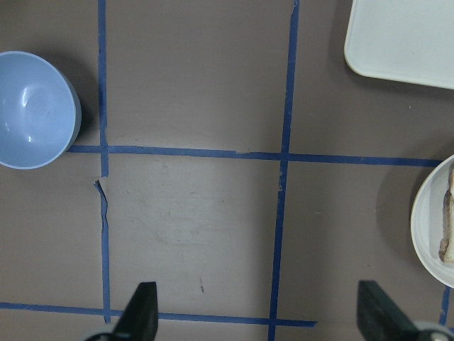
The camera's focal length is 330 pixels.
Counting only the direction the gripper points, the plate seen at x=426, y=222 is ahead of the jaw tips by 27.2 cm.
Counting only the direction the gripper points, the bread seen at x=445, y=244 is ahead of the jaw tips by 26.7 cm.
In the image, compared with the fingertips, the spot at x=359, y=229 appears higher.
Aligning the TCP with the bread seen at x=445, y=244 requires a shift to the right.
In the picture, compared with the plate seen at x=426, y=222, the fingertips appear lower.
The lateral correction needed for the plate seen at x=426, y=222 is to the right.
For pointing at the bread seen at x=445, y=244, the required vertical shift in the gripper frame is down.
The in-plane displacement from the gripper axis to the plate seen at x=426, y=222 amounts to 24.6 cm right and 3.9 cm down.
